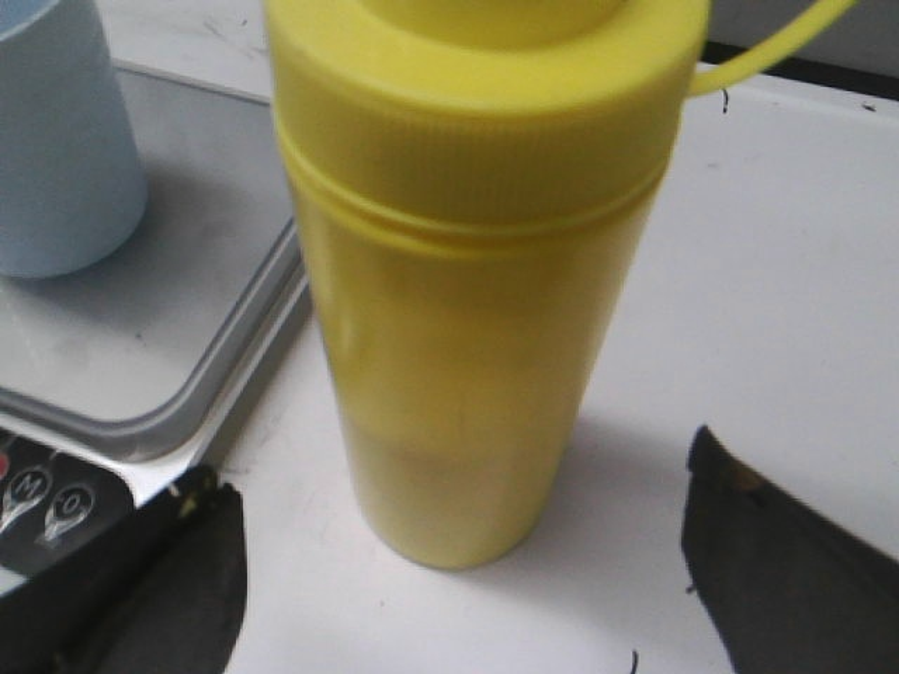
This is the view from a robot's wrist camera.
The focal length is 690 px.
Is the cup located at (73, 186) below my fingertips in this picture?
No
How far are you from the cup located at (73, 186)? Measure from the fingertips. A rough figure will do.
6 inches
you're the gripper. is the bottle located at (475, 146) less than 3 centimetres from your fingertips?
No
